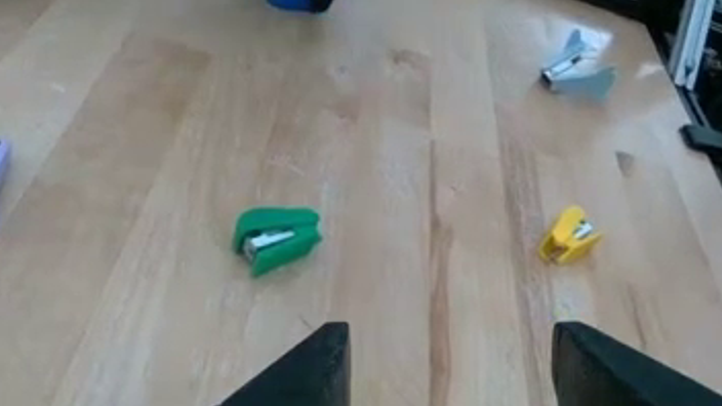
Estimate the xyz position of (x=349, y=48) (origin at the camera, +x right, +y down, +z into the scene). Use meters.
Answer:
(-0.007, -0.105, 0.456)

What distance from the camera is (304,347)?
9.4 cm

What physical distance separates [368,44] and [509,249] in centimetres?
19.0

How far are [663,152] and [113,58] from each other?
0.383 metres

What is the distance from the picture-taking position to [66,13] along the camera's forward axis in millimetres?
391

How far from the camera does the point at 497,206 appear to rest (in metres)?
0.383

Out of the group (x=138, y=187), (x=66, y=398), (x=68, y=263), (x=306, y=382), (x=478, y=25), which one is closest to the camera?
(x=306, y=382)

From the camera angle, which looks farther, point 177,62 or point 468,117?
point 468,117

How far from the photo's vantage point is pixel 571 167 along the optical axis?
435 mm

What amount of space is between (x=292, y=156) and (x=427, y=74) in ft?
0.482

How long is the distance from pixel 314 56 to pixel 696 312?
28.0 centimetres

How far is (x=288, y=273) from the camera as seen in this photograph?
302mm

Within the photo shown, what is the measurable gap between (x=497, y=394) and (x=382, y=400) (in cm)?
5.5

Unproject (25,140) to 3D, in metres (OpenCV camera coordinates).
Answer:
(-0.154, -0.029, 0.313)

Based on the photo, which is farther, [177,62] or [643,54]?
[643,54]

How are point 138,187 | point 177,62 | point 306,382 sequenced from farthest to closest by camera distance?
1. point 177,62
2. point 138,187
3. point 306,382

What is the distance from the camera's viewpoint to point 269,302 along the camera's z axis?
288 millimetres

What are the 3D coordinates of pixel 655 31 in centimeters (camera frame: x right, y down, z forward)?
(29.4, -17.1, 65.6)

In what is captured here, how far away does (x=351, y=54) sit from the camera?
17.84 inches

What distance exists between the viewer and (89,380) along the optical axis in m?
0.241

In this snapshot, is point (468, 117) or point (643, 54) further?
point (643, 54)

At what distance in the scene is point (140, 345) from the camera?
256mm

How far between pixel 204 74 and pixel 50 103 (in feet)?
0.283
